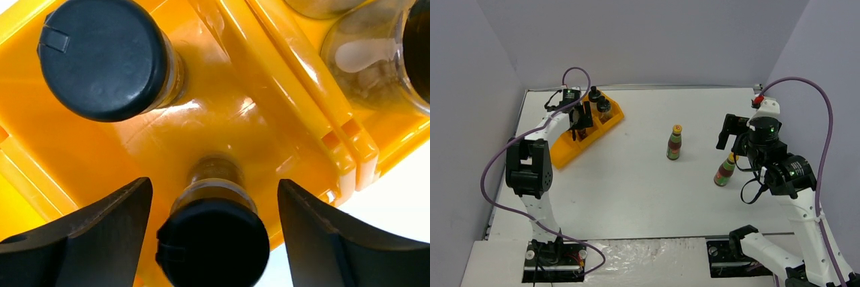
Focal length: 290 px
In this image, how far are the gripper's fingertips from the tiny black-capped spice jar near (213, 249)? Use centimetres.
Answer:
4.9
